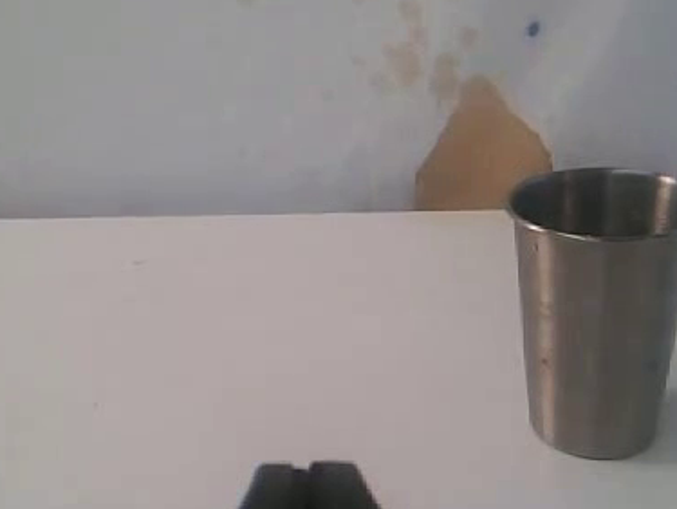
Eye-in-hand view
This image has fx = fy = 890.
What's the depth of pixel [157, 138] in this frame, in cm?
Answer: 76.0 centimeters
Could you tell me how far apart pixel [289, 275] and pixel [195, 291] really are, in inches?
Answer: 2.7 inches
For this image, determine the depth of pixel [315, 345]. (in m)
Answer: 0.544 meters
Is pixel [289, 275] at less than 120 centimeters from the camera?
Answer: yes
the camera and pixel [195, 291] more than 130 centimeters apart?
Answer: no
